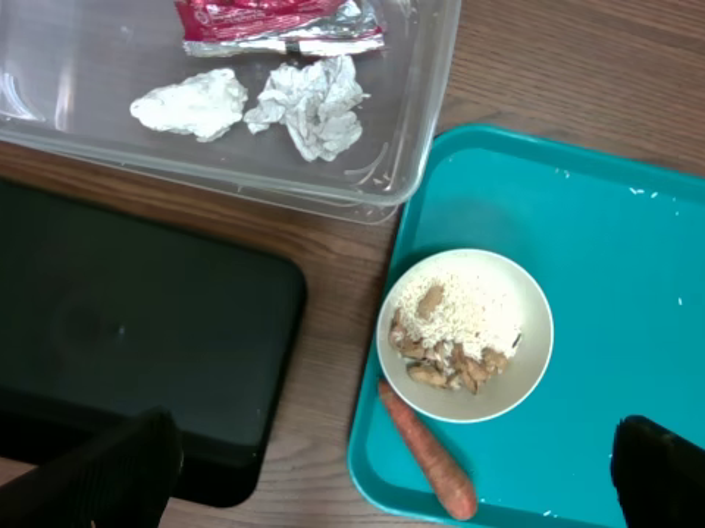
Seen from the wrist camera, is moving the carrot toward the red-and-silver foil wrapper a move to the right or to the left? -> left
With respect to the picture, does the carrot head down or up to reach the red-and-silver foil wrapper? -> up
